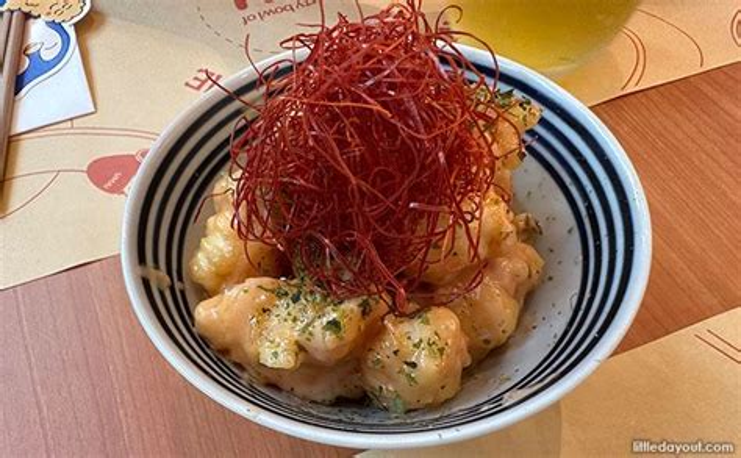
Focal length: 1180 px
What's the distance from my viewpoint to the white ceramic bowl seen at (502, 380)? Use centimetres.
Somewhere near 30.5 centimetres.

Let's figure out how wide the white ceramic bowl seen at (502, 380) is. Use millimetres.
Maybe 138 millimetres.

